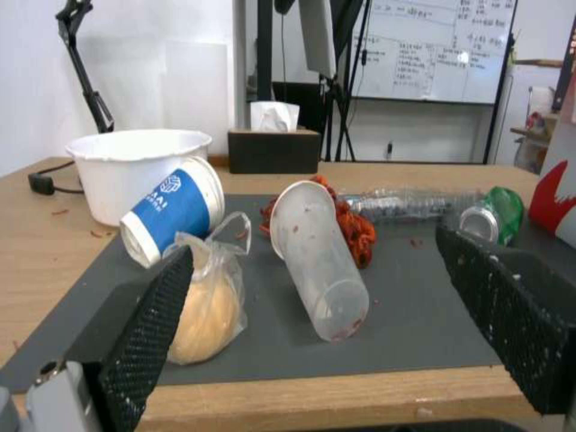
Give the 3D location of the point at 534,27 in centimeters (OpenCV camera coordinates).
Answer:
(216.3, -125.3, 253.3)

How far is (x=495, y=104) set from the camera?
274.8cm

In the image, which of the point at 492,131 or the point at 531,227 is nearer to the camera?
the point at 531,227

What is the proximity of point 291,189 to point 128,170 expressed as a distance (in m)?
0.24

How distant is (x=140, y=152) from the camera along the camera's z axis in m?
0.58

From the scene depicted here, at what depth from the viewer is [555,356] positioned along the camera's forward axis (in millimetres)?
68

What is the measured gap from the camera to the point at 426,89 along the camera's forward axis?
2555mm

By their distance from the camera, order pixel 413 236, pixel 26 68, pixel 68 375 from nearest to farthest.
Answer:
pixel 68 375
pixel 413 236
pixel 26 68

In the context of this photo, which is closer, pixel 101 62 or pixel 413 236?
pixel 413 236

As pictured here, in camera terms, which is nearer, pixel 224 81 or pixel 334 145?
pixel 224 81

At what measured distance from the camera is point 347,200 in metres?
0.60

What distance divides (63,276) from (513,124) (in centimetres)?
348.1

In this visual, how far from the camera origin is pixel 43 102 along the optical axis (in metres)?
0.74

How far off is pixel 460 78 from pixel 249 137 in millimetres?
2605

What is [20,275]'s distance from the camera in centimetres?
35.8

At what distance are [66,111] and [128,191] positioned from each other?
0.50 meters

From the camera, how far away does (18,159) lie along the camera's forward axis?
0.76 metres

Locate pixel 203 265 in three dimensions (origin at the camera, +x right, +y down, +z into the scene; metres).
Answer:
(-0.071, 0.030, 0.248)

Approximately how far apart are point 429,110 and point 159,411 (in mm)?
3178

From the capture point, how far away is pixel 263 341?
11.13 inches

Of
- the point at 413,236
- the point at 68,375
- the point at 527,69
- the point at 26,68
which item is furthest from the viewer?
the point at 527,69

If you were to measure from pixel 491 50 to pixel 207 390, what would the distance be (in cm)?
318.9

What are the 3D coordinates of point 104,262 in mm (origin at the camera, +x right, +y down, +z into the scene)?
(-240, 43, 383)
